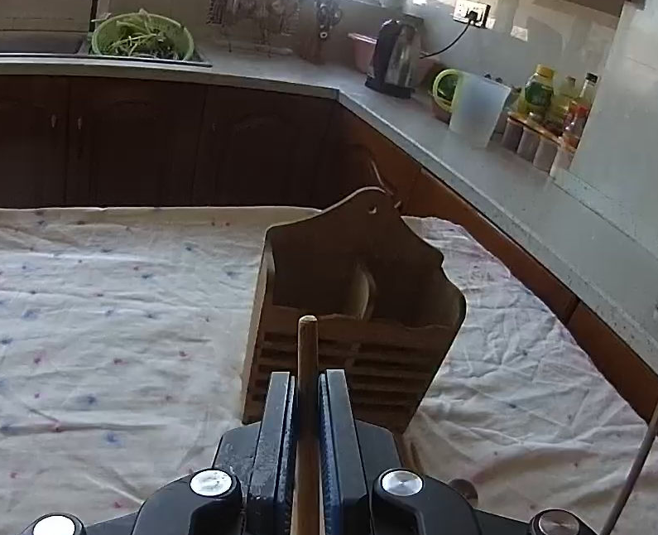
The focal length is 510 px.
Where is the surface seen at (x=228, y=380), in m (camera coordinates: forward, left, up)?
(0.429, 0.086, -0.098)

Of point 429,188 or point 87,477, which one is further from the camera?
point 429,188

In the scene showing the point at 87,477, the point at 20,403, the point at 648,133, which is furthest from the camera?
the point at 648,133

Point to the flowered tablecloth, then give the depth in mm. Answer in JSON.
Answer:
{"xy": [36, 341], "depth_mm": 397}

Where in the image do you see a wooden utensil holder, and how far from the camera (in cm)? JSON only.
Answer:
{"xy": [355, 312], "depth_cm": 36.7}

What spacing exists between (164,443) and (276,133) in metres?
1.132

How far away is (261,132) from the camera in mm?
1350

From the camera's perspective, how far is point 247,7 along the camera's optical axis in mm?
1484

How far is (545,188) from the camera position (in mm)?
1026

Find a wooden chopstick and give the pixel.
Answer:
[307,507]

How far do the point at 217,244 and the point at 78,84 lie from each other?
0.802m

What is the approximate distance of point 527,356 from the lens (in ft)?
1.856

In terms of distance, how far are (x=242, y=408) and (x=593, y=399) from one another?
15.47 inches

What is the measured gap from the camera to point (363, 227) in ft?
1.271

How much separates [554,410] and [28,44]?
5.380 ft

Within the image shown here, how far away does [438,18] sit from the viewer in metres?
1.810

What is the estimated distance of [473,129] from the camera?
46.41 inches

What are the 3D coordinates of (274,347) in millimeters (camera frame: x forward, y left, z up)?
(356, 38, -56)

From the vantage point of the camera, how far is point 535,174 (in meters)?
1.106

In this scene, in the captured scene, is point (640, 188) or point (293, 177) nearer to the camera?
point (640, 188)
